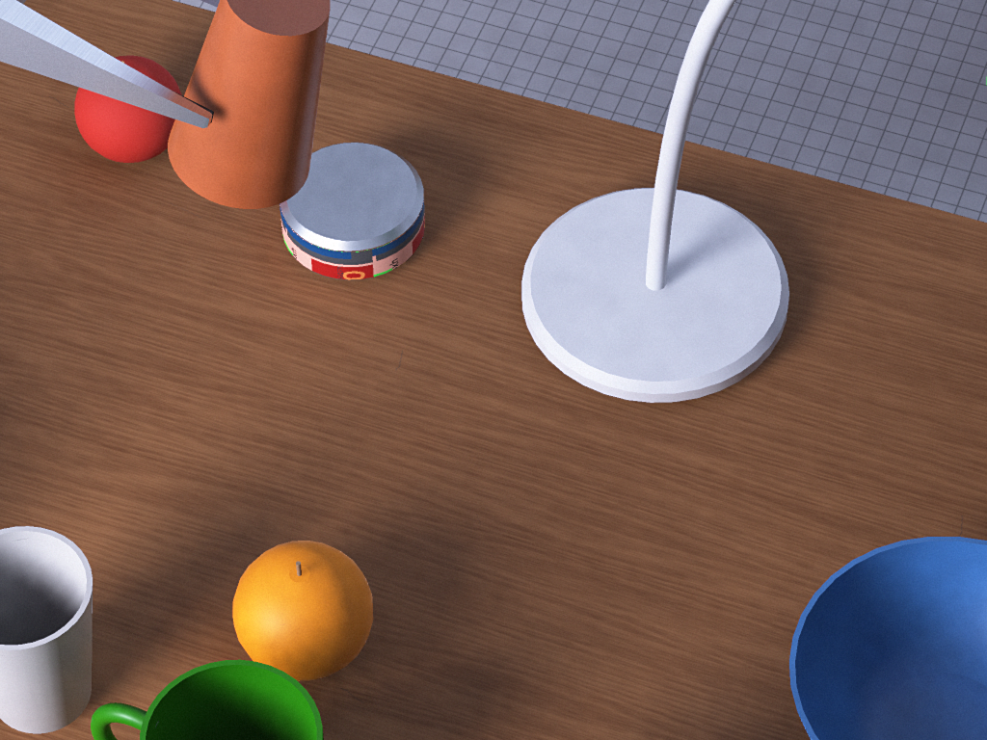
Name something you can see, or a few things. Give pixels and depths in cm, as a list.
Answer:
- cup [254,102]: 148.7 cm

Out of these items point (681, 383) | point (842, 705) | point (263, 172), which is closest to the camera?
point (263, 172)

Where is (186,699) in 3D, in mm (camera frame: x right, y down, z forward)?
(-155, 166, 1562)

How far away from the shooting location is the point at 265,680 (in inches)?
61.41

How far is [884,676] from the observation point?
1.644 m

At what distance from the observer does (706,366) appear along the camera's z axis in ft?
5.768

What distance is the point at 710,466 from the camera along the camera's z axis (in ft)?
5.698

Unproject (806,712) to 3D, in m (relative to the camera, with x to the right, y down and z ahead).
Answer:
(0.160, 0.175, 1.586)

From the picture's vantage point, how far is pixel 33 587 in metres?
1.624

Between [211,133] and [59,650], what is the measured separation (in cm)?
27.6

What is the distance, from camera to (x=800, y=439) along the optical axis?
68.82 inches

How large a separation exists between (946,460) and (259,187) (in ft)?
1.469

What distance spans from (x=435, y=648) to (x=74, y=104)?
16.91 inches

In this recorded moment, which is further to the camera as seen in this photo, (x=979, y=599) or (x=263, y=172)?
(x=979, y=599)

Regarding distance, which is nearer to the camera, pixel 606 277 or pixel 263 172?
pixel 263 172

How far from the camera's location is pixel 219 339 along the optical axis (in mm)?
1796

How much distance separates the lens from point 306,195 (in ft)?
5.962

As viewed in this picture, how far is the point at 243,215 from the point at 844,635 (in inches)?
18.23
